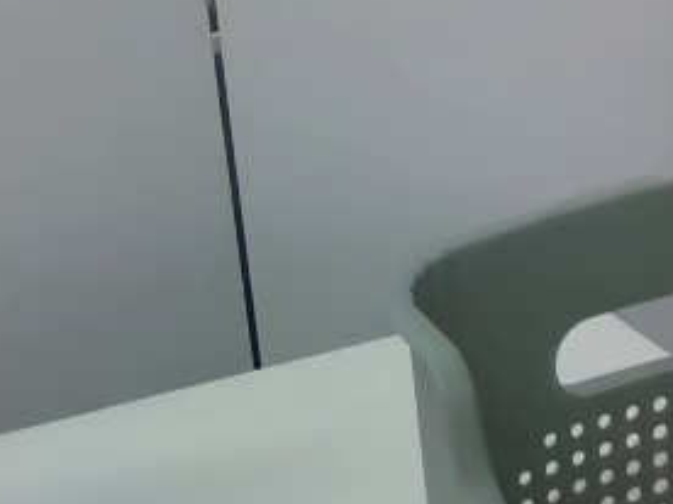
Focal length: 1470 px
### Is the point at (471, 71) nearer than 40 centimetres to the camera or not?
nope

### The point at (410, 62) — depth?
Somewhere near 87.4 centimetres.

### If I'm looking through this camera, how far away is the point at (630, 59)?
I'd estimate 89.7 centimetres.

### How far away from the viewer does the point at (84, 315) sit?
Somewhere near 88.3 centimetres.

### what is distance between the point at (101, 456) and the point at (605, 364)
It comes to 26.0 centimetres.

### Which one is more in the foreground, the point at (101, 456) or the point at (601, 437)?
The point at (601, 437) sits closer.

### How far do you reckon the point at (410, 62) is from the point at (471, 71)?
That's roughly 3.7 centimetres.

